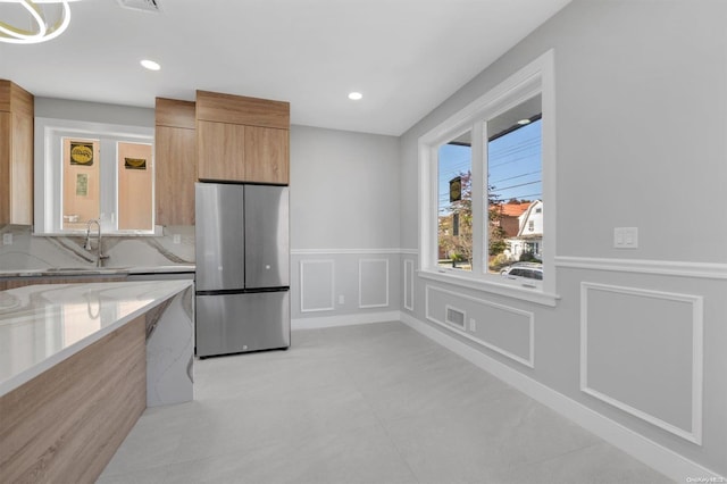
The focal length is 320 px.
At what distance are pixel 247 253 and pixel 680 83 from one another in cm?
332

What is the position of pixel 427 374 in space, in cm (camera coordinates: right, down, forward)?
(54, 112, 272)

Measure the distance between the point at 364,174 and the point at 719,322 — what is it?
3.62 m

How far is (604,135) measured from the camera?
72.3 inches

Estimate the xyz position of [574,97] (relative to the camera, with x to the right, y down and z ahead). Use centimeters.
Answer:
(131, -90, 201)

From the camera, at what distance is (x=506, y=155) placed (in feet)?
8.99

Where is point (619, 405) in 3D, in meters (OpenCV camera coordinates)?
(1.39, 0.89, 1.75)

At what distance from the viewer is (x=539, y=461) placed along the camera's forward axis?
1.65 metres

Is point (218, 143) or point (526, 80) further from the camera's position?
point (218, 143)

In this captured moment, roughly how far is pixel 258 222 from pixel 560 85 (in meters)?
2.77

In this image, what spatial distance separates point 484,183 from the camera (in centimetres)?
294

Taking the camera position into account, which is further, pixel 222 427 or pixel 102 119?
pixel 102 119

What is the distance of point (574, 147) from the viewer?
201 cm

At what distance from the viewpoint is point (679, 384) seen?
152 centimetres

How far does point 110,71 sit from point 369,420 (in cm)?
360

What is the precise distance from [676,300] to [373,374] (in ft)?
6.64

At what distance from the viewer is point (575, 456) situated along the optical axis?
5.54ft

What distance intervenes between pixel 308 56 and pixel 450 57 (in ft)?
3.80

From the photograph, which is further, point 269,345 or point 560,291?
point 269,345

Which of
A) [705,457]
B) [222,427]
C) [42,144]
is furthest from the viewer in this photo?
[42,144]

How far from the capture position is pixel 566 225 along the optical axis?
2.06 metres

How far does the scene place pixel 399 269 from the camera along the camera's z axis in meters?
4.57

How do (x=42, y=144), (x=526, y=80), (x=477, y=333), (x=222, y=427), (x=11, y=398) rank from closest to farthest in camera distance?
(x=11, y=398), (x=222, y=427), (x=526, y=80), (x=477, y=333), (x=42, y=144)
